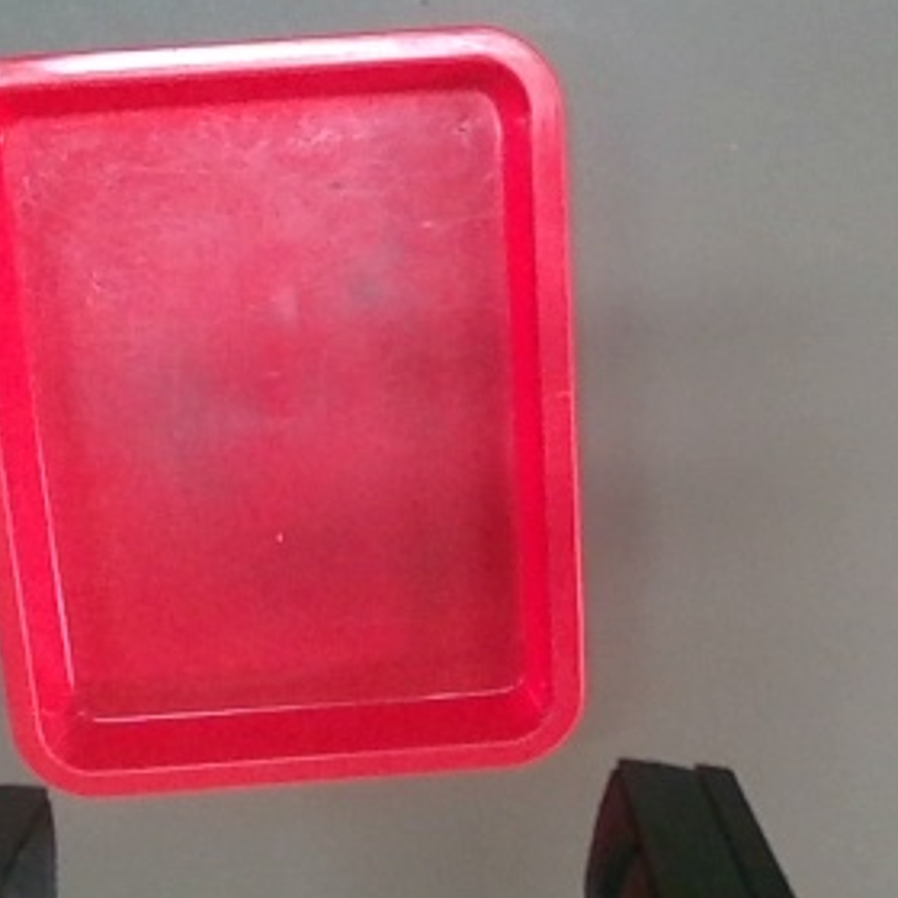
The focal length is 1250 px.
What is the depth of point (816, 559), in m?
0.593
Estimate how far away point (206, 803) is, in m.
0.611
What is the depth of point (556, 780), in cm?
61.4
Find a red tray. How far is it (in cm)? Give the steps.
Position in the image: (258, 277)
Edges: (240, 47), (287, 776)
Size in the image = √((287 − 240)² + (776 − 47)²) = 731 px
Real size ≈ 32.6 cm
Depth = focal length × real size ÷ size in the image = 1250 × 32.6 ÷ 731 = 55.7 cm
